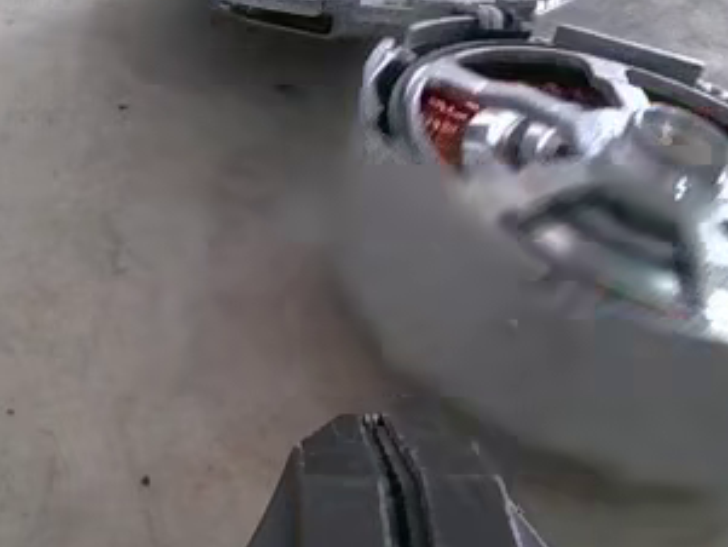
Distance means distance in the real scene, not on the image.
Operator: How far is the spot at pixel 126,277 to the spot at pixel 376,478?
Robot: 7.5 centimeters
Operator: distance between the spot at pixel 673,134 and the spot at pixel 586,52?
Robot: 4.0 centimeters
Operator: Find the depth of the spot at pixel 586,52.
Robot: 17.3 centimeters
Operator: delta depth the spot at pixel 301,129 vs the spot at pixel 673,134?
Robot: 3.7 centimeters
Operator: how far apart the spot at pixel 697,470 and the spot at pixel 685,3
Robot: 15.3 centimeters
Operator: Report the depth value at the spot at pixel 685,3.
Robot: 24.1 centimeters
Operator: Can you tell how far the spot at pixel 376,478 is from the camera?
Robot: 7.8 centimeters
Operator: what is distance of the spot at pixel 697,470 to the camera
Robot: 12.4 centimeters
